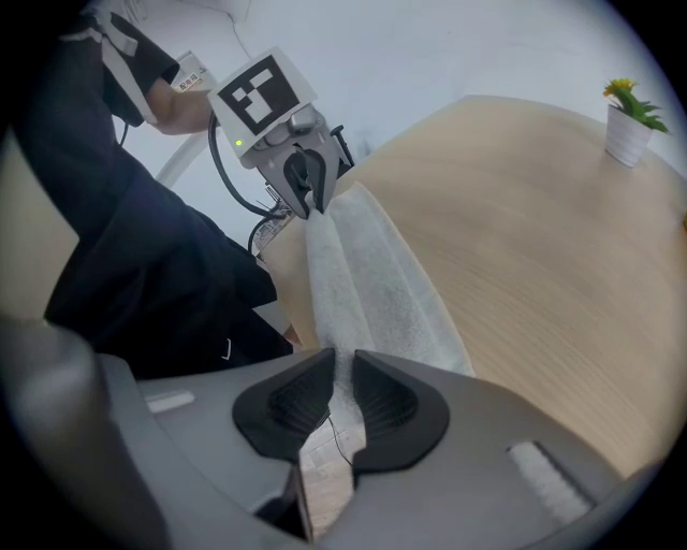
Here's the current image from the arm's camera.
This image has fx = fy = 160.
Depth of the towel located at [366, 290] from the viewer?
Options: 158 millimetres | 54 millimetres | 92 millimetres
158 millimetres
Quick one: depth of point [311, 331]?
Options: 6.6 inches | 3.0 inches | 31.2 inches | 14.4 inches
6.6 inches
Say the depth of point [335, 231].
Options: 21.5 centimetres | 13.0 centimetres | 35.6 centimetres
21.5 centimetres
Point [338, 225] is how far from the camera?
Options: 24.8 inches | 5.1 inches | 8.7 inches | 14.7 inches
8.7 inches
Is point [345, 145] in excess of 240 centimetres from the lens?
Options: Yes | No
No
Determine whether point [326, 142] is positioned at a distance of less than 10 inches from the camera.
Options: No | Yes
Yes
